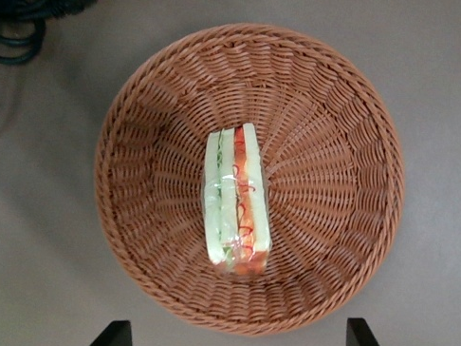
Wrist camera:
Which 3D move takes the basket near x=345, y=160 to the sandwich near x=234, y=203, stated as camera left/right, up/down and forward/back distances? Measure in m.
left: 0.106, down: 0.045 and back: 0.061
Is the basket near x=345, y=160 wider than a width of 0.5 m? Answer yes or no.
no
